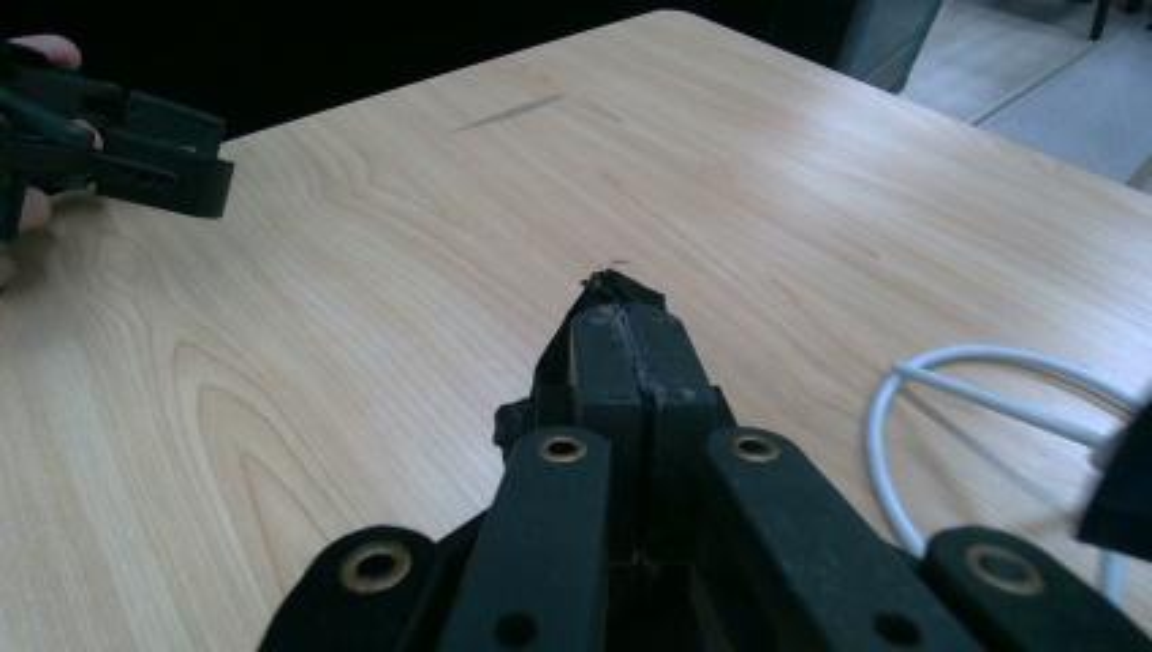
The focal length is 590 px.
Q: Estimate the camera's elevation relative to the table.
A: 0.184 m
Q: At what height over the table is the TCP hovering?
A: 0.098 m
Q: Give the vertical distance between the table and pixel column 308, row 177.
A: 0.000 m
